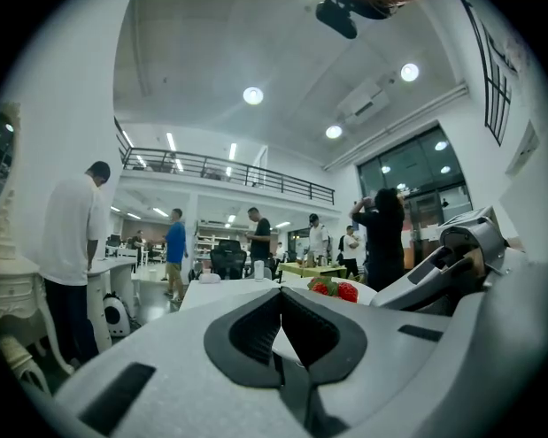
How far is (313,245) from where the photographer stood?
281.3 cm

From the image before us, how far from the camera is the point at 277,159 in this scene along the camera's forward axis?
16.839ft

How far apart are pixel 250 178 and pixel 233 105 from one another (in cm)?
256.1

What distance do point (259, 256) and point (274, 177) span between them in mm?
3283

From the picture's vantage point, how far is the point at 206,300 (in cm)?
63.3

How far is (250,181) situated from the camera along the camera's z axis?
4348 millimetres

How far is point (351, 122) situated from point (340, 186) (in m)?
2.771

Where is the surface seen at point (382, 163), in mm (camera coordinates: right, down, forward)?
(4221, -2225, 4190)

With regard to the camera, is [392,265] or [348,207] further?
[348,207]

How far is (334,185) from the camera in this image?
6.028 metres

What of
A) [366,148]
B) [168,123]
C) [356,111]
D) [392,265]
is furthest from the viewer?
[366,148]

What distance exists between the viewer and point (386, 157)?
3997 millimetres

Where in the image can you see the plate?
(293, 283)

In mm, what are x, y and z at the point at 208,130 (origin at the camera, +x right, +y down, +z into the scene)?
(-2456, -3335, 4235)

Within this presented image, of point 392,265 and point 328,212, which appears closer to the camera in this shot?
point 392,265

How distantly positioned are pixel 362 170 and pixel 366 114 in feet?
7.869

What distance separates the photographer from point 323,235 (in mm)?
2720

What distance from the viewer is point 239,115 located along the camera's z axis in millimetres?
3925
